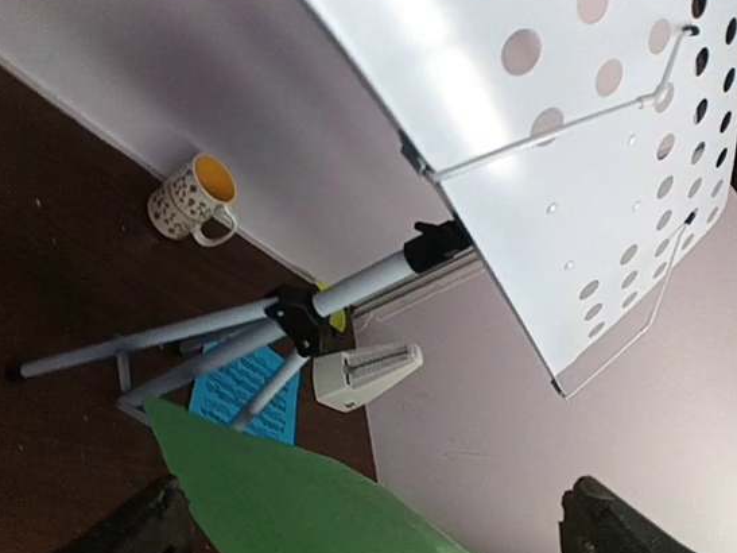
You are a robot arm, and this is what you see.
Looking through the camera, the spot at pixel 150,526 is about 75 millimeters away.
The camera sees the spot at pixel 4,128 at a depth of 441 millimeters.
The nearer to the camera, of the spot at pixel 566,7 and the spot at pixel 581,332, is the spot at pixel 566,7.
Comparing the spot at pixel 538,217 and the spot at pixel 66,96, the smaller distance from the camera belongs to the spot at pixel 538,217.
